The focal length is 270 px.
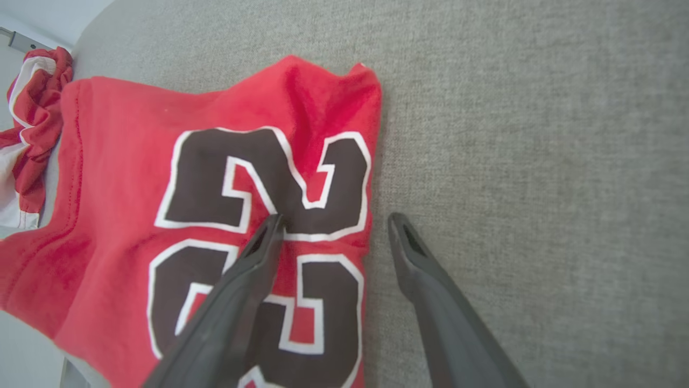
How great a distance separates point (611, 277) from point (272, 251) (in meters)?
0.096

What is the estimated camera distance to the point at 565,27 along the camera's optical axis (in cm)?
7.9

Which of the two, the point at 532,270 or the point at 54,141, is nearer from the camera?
the point at 532,270

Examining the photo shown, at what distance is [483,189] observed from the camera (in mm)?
83

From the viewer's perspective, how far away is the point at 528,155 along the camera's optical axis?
79 millimetres

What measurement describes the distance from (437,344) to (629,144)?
0.247 ft

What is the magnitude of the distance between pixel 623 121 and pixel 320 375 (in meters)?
0.113

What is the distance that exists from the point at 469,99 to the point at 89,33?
48.4 centimetres

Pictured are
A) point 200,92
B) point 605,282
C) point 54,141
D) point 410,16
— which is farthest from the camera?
point 54,141

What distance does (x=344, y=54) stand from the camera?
0.379 feet

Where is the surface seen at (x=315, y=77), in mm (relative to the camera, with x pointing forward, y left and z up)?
(90, 9, 40)

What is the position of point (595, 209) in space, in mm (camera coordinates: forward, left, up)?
(70, -70, -4)

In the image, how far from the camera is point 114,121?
119mm

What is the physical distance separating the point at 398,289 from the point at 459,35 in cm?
9.4

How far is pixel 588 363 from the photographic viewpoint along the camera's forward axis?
0.216 ft

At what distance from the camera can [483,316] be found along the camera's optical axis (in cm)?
7.8

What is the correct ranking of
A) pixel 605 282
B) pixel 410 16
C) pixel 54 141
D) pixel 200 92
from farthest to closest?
1. pixel 54 141
2. pixel 200 92
3. pixel 410 16
4. pixel 605 282

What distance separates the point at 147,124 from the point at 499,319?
14.3cm

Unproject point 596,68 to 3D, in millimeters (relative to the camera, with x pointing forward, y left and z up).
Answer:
(74, -76, 37)

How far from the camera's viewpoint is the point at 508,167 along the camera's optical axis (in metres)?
0.081

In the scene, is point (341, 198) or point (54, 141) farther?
point (54, 141)

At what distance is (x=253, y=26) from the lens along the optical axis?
14.8 centimetres

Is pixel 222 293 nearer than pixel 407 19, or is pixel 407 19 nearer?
pixel 222 293
